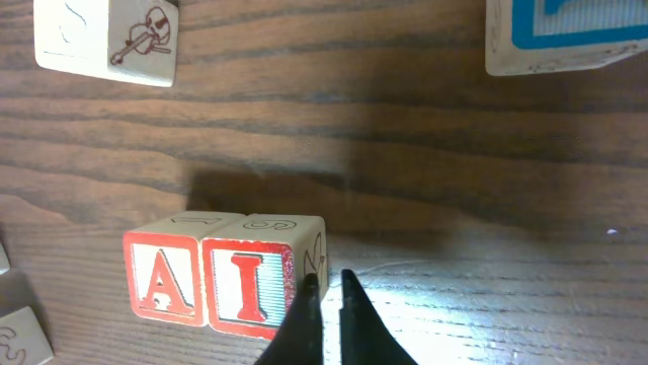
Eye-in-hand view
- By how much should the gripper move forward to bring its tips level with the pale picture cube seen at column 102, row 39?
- about 1.3 in
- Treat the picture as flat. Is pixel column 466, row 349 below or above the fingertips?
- below
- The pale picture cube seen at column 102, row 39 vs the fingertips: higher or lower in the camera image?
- higher
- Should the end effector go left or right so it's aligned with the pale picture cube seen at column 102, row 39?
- left
